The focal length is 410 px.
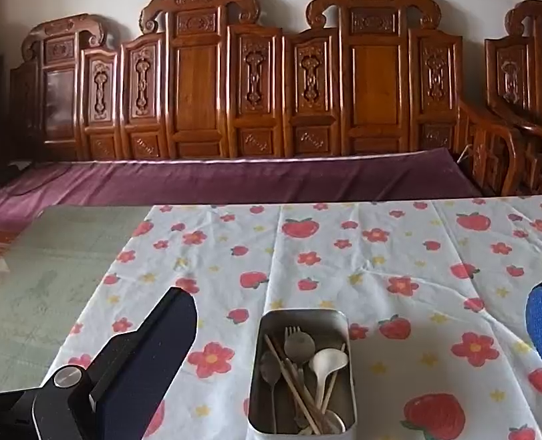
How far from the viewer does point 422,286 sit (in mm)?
668

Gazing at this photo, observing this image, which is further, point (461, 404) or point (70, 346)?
point (70, 346)

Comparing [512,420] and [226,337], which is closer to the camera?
[512,420]

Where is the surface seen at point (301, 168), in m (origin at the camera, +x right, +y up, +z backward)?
(0.107, 0.180, -1.436)

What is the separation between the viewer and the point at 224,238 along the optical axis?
0.872 metres

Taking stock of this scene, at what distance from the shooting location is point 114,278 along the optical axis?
767mm

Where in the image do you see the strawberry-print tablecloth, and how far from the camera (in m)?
(462, 320), 0.578 m

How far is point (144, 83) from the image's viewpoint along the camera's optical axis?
159.6cm

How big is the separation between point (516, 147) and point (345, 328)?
72.9 cm

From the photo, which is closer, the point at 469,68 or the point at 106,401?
the point at 106,401

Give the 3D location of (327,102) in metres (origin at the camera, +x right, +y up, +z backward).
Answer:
(0.208, 0.444, -1.499)

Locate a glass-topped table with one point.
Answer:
[29, 294]

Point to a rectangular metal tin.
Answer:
(304,380)

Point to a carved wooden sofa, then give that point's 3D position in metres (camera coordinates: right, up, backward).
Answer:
[242, 120], at (-0.116, 0.381, -1.567)

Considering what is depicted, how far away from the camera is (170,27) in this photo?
4.953 feet

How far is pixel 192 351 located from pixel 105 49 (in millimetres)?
1483

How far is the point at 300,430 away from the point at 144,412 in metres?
0.409

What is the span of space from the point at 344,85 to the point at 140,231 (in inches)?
37.68

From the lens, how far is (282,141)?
1.566 m

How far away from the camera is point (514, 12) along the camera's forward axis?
4.142 feet

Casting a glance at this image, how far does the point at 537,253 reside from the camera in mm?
689
